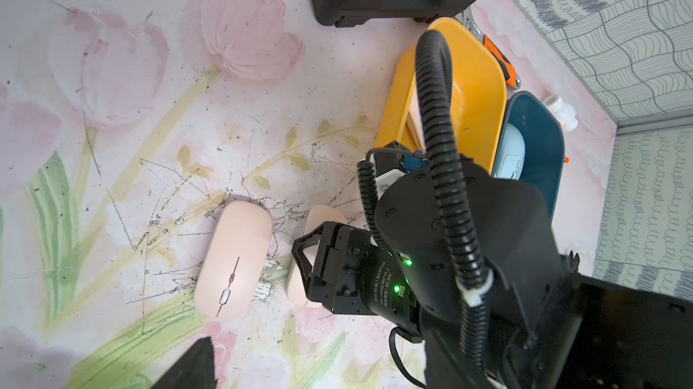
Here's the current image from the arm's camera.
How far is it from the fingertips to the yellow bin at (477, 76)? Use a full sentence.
The yellow bin sits 0.433 m from the gripper's fingertips.
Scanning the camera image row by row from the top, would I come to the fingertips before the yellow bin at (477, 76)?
No.
